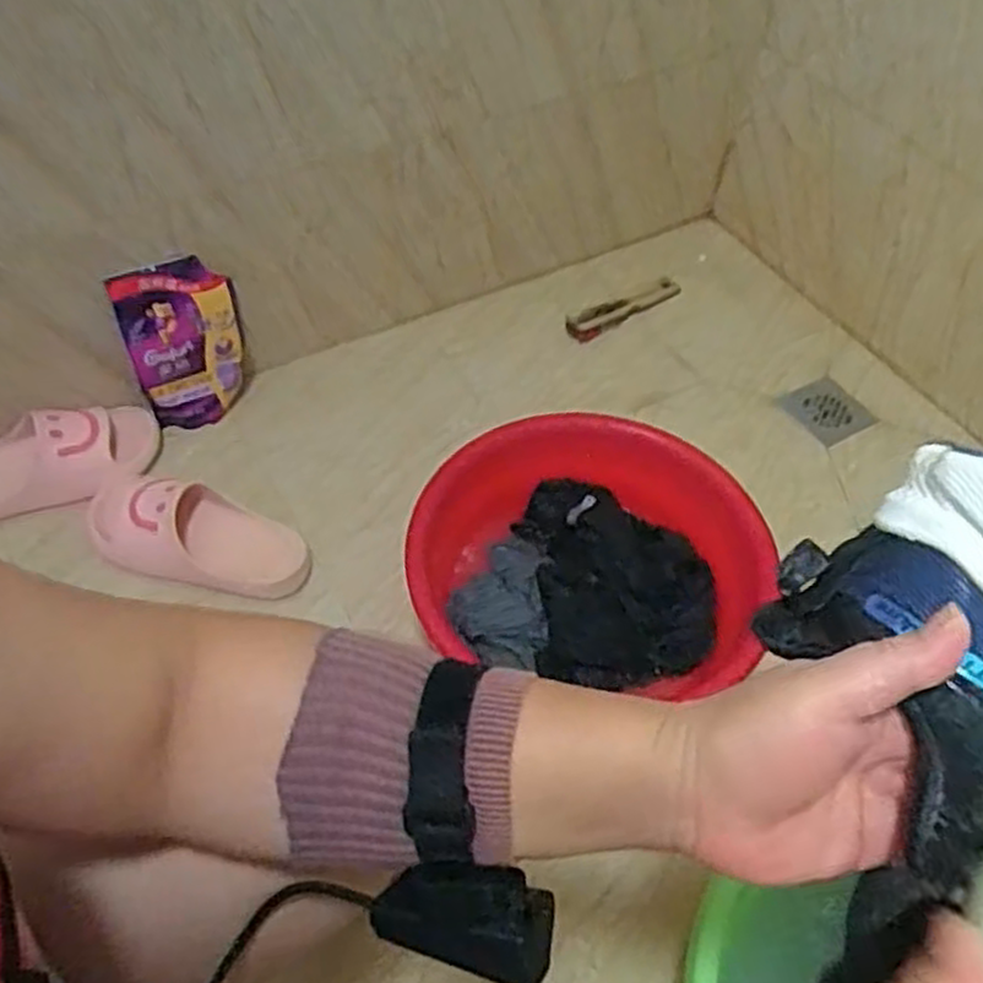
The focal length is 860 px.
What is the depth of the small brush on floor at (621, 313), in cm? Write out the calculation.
Opposite edges: (567, 333), (678, 284)
Physical size: about 18.2 cm
Apparent size = sqrt((678 - 567)^2 + (333 - 284)^2) = 121 px
Depth = focal length * physical size / apparent size = 860 * 18.2 / 121 = 129.4 cm
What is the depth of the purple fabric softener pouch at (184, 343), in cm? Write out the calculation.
Opposite edges: (162, 263), (212, 424)
Physical size: about 20.7 cm
Apparent size = sqrt((212 - 162)^2 + (424 - 263)^2) = 169 px
Depth = focal length * physical size / apparent size = 860 * 20.7 / 169 = 105.3 cm
